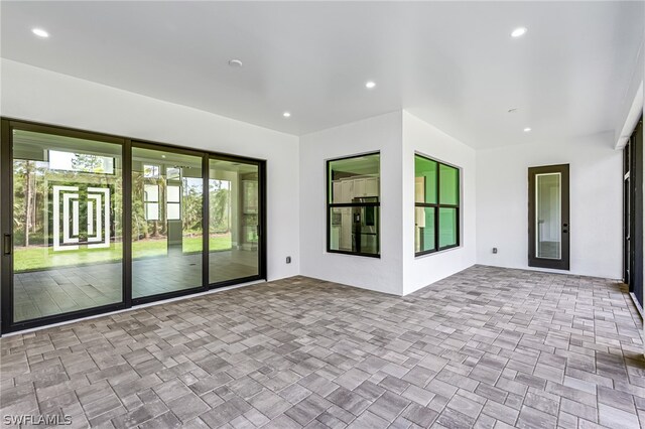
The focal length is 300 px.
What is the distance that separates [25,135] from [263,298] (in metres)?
3.55

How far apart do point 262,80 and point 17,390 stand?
3.65 meters

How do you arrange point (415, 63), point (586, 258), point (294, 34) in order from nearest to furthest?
point (294, 34) < point (415, 63) < point (586, 258)

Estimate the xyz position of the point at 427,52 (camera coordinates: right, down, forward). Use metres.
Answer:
(1.07, -1.65, 3.07)

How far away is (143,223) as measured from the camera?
14.3ft

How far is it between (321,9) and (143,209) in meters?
3.61

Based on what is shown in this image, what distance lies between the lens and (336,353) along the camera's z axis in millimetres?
2852

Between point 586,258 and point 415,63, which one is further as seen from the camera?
point 586,258

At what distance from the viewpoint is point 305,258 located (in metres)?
6.27

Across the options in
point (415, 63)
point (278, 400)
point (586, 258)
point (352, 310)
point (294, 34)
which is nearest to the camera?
point (278, 400)

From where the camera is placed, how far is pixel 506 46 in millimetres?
2934

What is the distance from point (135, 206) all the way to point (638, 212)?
7.11 metres

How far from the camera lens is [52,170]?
3678 millimetres

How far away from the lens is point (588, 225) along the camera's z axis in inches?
243

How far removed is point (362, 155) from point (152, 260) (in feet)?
12.4

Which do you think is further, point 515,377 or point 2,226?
point 2,226

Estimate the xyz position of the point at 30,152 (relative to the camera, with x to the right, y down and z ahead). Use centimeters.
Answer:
(-339, -72, 351)

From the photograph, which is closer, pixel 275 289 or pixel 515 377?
pixel 515 377

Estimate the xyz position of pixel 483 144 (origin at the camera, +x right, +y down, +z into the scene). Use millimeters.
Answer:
(3746, -1632, 7031)

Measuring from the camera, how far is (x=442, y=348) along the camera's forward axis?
116 inches

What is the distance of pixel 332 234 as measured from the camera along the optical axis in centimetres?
589

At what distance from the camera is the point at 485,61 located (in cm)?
323

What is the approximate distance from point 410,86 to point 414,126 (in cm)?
131
